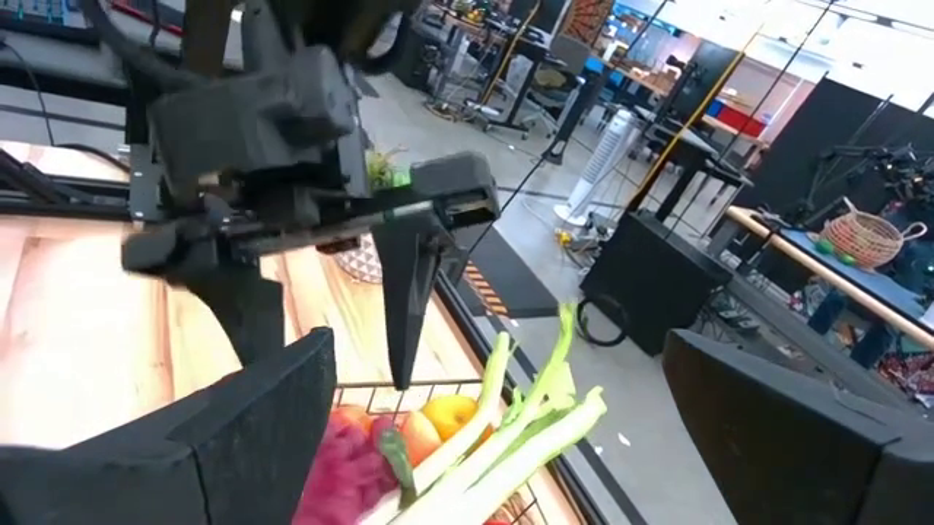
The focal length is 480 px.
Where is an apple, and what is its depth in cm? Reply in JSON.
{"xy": [419, 435], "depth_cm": 36.1}
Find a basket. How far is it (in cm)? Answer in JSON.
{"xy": [864, 238], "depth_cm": 227.4}
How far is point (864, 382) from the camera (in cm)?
212.8
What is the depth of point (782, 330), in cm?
233.4
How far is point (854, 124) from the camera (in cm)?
363.1
